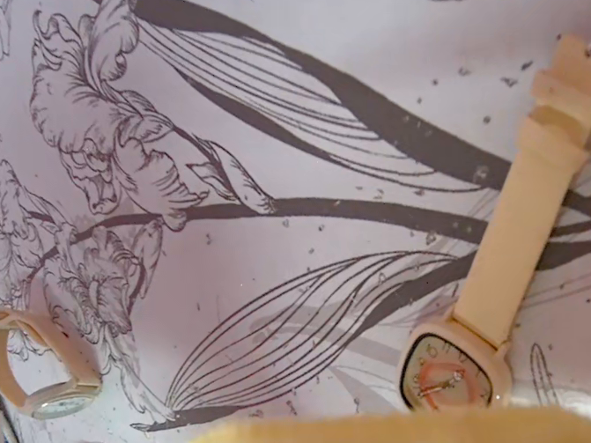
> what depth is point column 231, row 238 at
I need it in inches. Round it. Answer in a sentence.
In this image, the depth of point column 231, row 238 is roughly 9 inches.
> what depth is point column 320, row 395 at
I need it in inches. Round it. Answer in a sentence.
In this image, the depth of point column 320, row 395 is roughly 8 inches.
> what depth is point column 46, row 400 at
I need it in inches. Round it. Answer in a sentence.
In this image, the depth of point column 46, row 400 is roughly 12 inches.
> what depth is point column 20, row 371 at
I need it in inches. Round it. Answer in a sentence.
In this image, the depth of point column 20, row 371 is roughly 16 inches.
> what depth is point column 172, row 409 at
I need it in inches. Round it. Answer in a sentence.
In this image, the depth of point column 172, row 409 is roughly 11 inches.
